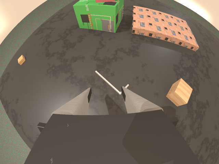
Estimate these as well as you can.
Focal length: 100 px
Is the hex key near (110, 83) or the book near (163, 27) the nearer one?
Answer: The hex key
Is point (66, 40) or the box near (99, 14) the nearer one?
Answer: The box near (99, 14)
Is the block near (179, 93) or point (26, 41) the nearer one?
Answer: The block near (179, 93)
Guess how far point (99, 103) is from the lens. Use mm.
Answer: 182 millimeters
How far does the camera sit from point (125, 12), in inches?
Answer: 11.8 inches
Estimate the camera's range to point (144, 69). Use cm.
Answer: 20.6 centimeters
